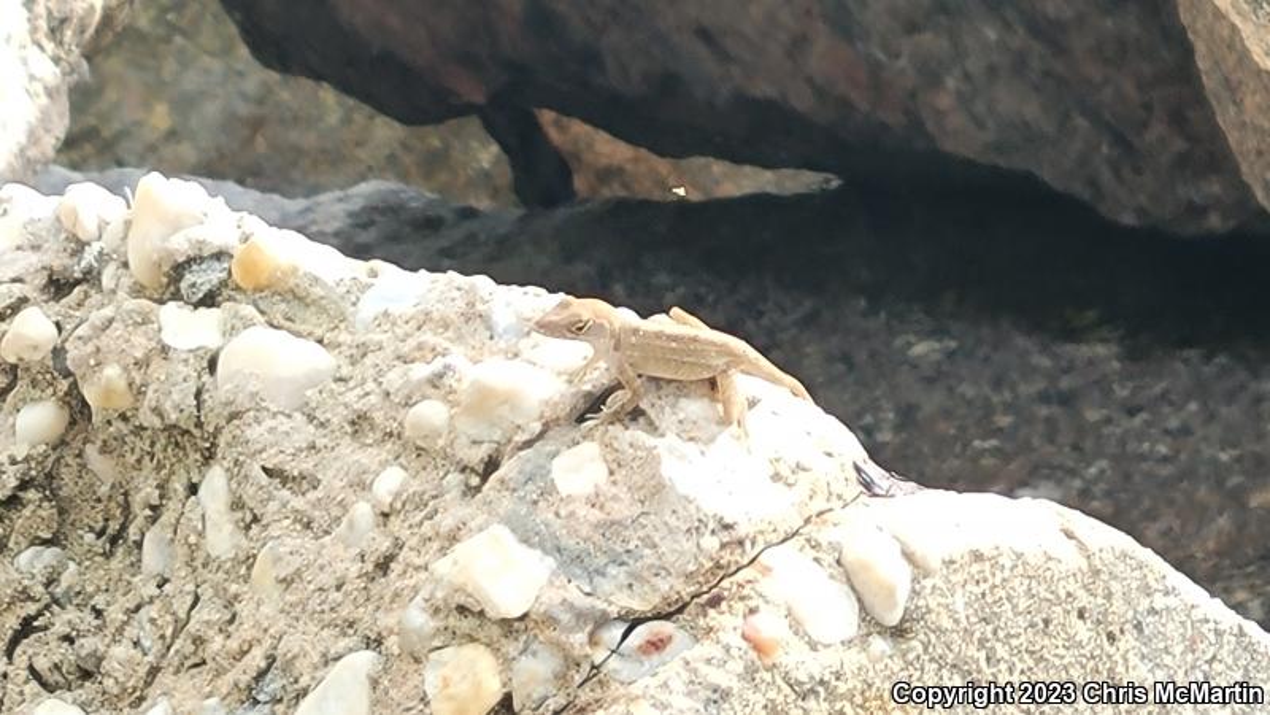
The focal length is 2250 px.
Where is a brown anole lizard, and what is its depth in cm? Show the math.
Location: (661, 355)
Opposite edges: (534, 323), (810, 396)
Apparent size = √((810 - 534)² + (396 - 323)²) = 285 px
Physical size ≈ 8.0 cm
Distance = focal length × physical size / apparent size = 2250 × 8.0 / 285 = 63.2 cm
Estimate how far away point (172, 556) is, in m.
0.662
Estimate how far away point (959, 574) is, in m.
0.620
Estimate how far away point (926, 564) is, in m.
0.615
